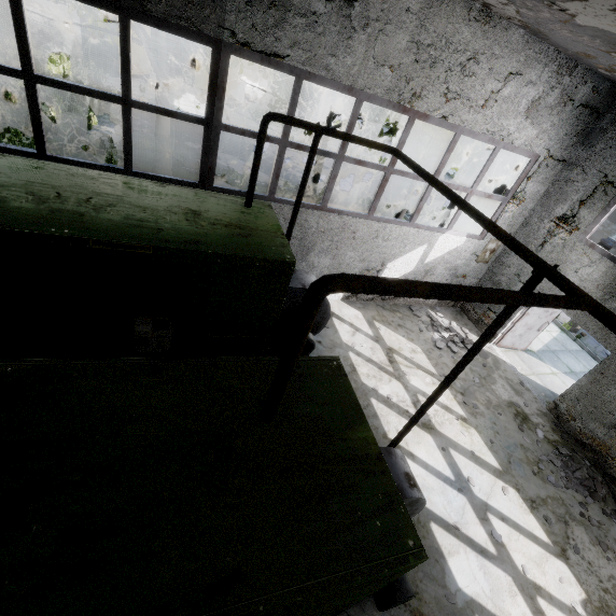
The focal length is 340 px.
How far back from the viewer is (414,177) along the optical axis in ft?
27.4

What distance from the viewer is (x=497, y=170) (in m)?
10.3

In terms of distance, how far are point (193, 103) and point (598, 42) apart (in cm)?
2309

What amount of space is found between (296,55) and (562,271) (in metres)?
8.35

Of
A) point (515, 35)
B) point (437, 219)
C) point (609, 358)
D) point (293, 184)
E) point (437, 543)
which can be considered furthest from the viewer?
point (437, 219)

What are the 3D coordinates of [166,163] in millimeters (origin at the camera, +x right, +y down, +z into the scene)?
(-4859, -4971, 12141)

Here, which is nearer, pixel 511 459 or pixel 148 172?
pixel 148 172

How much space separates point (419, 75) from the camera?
6.86 metres

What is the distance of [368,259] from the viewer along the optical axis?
9.60 metres

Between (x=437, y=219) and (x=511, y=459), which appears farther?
(x=437, y=219)

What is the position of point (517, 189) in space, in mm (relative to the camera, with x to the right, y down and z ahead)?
(5718, -3235, 9427)

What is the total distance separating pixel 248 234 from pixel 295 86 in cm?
312

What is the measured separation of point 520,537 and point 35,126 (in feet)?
36.1

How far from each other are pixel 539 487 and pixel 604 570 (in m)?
1.55

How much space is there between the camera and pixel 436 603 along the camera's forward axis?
16.1 ft

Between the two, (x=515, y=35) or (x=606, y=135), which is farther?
(x=606, y=135)

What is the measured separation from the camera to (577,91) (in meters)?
7.99

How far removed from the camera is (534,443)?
26.6 ft

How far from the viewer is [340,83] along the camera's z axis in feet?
21.7

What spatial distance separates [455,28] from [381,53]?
1452mm

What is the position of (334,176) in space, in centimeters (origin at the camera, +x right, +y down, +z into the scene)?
(60, -293, 778)

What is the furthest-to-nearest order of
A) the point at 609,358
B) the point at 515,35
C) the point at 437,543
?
the point at 609,358 > the point at 515,35 > the point at 437,543

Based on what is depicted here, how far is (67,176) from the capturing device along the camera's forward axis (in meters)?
5.19
